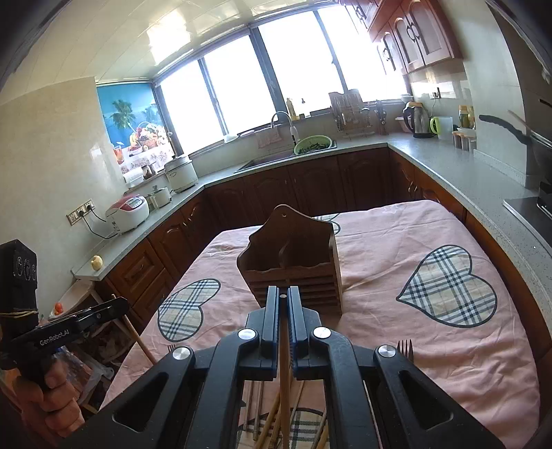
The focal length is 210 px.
<question>I'd like to know the distance between the fork near (405,349) and the holder near (292,263). Answer in a sentence.</question>
<answer>My estimate is 20 centimeters.</answer>
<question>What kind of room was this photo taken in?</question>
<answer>A kitchen</answer>
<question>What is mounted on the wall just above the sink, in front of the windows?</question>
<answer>A faucet</answer>
<question>What distance is the fork near (405,349) from the camera at? Answer in a sentence.</question>
<answer>The depth is 21 centimeters.</answer>
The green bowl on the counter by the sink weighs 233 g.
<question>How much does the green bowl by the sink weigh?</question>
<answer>233 g</answer>
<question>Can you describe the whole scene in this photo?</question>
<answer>A kitchen with dark wood cabinets and a grey countertop surrounds a table covered with a pink cloth with checked heart shapes. A brown open-topped container and several long, thin utensils are on the table, with dark gripper fingers in the foreground. On the left, a hand holds a black device, and bright windows are above the sink.</answer>
<question>Please report the distance between the lens and the holder near (292,263). Tell me briefly.</question>
<answer>Roughly 30 centimeters from the viewpoint.</answer>
<question>Distance of point (345,120) relative to point (188,196)? Answer in a sentence.</question>
<answer>The distance is about 128 centimeters.</answer>
